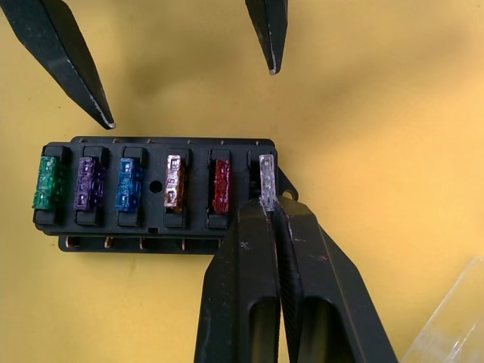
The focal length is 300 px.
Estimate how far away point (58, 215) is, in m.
0.110
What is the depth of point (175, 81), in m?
0.147
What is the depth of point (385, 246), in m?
0.133
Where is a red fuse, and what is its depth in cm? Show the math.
Pixel: (222, 165)
Endpoints: (220, 213), (222, 160)
Span in the image = √((222 − 220)² + (213 − 160)²) = 53 px
Physical span ≈ 2.0 cm
Distance from the camera = focal length × physical span / span in the image = 300 × 2.0 / 53 = 11.3 cm
